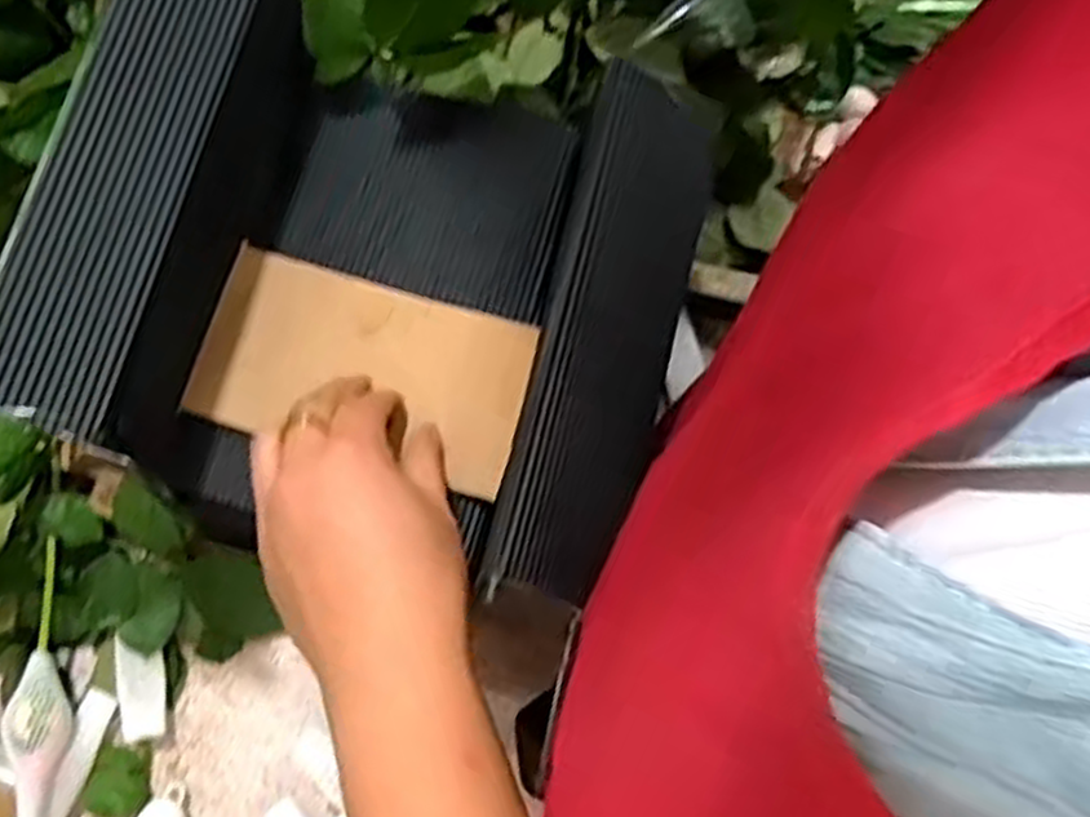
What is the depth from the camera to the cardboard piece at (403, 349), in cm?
40.8
